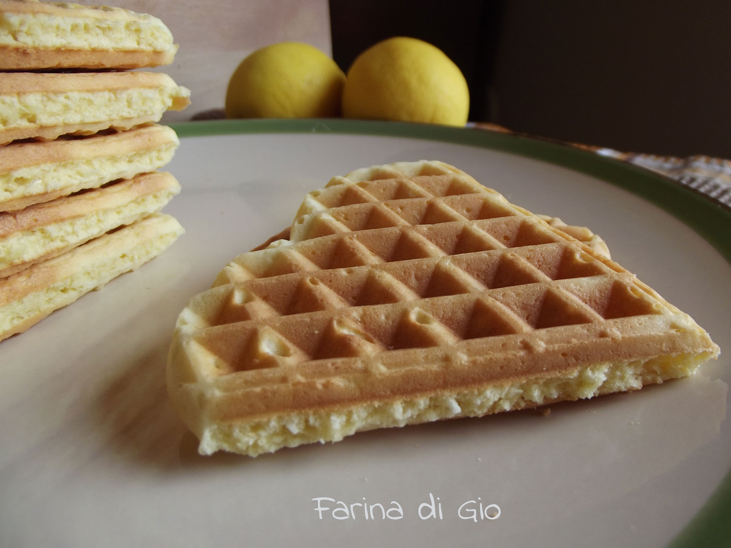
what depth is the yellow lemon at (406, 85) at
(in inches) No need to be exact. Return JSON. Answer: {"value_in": 17}
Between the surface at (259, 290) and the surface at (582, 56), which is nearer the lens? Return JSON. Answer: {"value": "surface at (259, 290)"}
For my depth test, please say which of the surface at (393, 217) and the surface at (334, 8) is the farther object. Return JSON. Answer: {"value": "surface at (334, 8)"}
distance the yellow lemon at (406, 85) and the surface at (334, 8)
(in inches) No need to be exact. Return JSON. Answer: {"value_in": 8}
